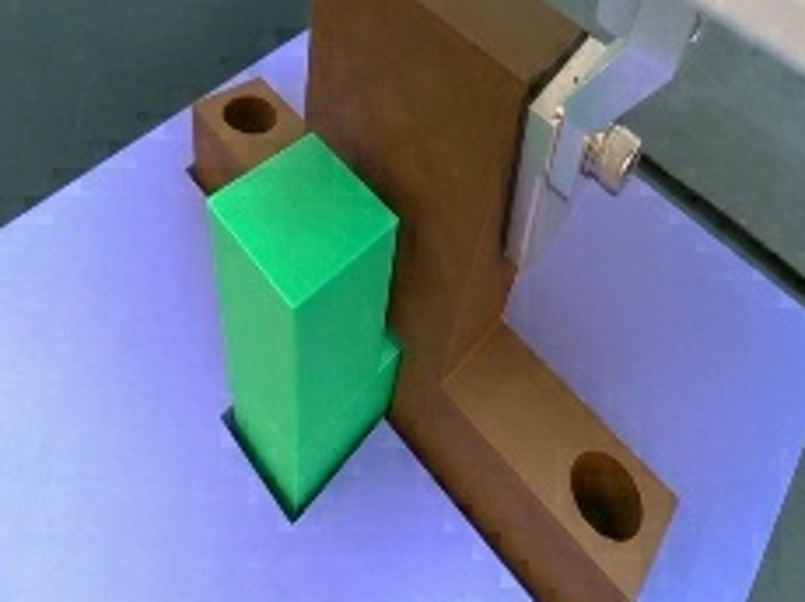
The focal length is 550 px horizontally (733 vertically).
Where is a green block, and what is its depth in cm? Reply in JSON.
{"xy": [302, 250], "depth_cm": 11.1}
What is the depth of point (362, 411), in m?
0.151
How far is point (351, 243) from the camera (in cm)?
11.4
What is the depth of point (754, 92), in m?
0.276
